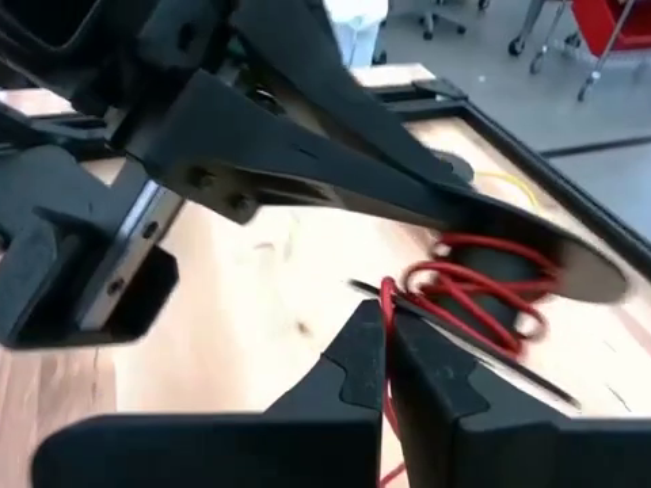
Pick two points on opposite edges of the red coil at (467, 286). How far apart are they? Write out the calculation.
Actual span ≈ 2.5 cm
Endpoints: (461, 329), (475, 236)
Span in pixels = sqrt((475 - 461)^2 + (329 - 236)^2) = 94 px
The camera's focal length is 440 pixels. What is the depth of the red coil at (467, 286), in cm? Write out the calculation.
Distance = focal length * actual span / span in pixels = 440 * 2.5 / 94 = 11.7 cm
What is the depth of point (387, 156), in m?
0.11
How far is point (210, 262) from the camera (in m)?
0.37
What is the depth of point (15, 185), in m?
0.36
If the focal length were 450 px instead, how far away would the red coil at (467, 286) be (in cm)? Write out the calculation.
Distance = focal length * actual span / span in pixels = 450 * 2.5 / 94 = 12.0 cm
